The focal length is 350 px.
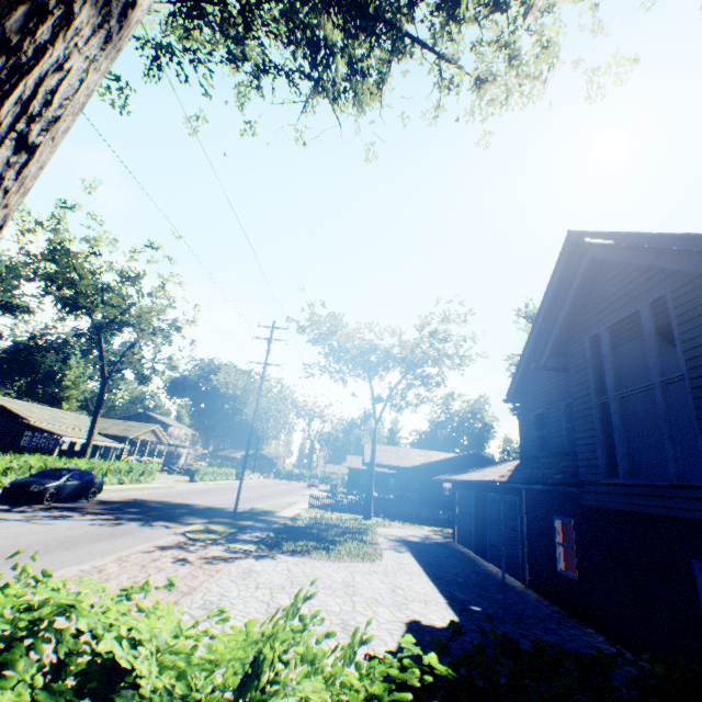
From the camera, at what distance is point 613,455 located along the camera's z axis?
853 cm

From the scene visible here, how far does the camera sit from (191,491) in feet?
103

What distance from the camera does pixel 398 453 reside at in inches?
1484

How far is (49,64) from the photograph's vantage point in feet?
4.92

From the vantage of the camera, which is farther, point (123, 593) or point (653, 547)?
point (653, 547)

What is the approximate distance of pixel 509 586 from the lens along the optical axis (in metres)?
12.4

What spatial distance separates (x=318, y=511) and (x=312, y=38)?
2859cm

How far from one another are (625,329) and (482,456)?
28699mm

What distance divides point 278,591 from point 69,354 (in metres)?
90.7

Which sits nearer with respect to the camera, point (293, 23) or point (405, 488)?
point (293, 23)

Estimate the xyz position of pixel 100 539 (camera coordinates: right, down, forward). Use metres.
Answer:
(-8.47, 6.36, 11.87)

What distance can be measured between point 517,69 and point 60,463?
1220 inches

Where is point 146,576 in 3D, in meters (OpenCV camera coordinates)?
(-5.10, 5.62, 8.76)

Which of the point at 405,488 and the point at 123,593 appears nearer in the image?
the point at 123,593

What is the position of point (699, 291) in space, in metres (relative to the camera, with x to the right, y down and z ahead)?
(5.89, -1.01, 5.93)

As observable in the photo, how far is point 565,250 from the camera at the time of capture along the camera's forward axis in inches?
459

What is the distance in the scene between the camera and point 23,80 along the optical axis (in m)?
1.41

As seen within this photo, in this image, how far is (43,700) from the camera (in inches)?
53.0

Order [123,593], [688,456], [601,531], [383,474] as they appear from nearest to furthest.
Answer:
[123,593]
[601,531]
[688,456]
[383,474]

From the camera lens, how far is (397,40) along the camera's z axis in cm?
820

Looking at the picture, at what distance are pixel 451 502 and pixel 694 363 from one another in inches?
1234

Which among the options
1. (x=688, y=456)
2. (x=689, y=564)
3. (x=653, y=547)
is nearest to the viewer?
(x=689, y=564)

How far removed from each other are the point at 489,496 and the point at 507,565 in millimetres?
3049
